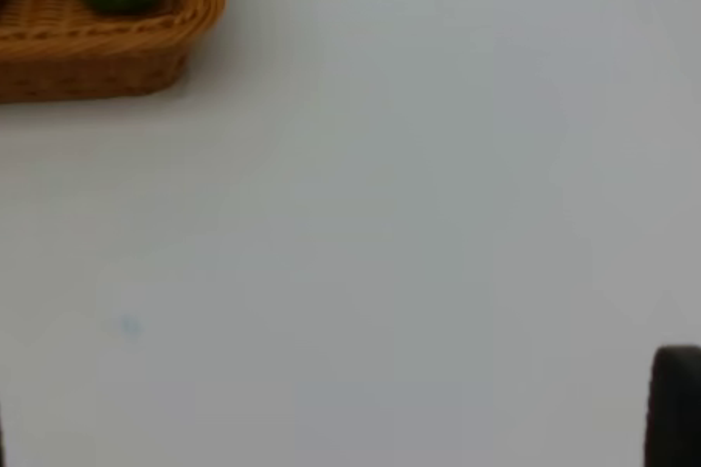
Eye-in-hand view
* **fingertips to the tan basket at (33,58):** 0.407 metres.
